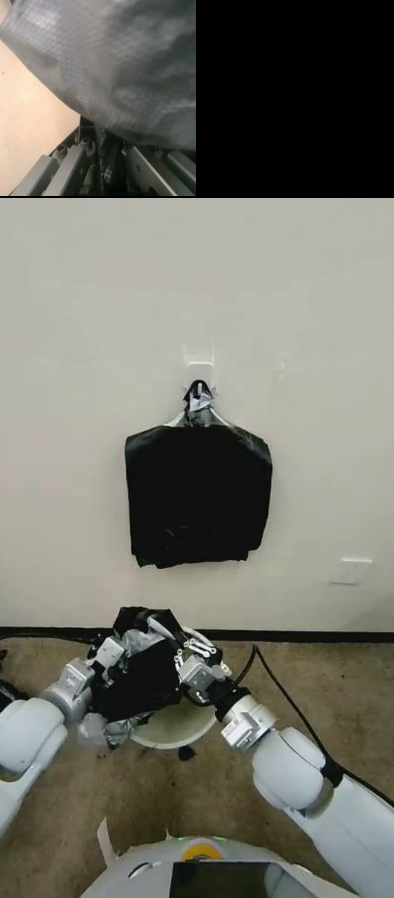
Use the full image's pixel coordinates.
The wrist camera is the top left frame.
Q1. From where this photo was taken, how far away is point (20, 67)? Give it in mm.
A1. 330 millimetres or so.

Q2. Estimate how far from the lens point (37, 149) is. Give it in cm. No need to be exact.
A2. It's about 46 centimetres away.

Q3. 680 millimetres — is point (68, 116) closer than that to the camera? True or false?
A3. True

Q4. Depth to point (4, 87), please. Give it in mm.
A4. Depth: 323 millimetres.

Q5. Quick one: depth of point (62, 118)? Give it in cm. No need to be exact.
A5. Point (62, 118) sits about 47 centimetres away.

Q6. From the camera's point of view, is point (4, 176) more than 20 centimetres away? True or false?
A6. True

